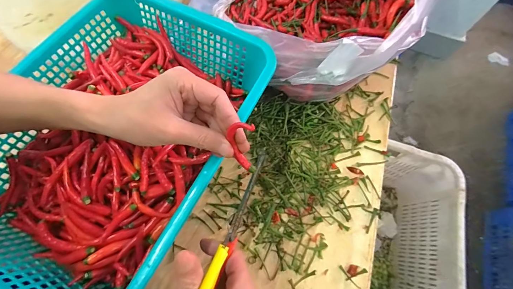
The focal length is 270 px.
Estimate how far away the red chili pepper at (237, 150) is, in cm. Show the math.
Edge pixels: (251, 124), (246, 170)
Real size ≈ 4.3 cm
Size in pixels = √((251 − 246)² + (170 − 124)²) = 46 px
Distance from the camera = focal length × real size / size in pixels = 270 × 4.3 / 46 = 25.2 cm
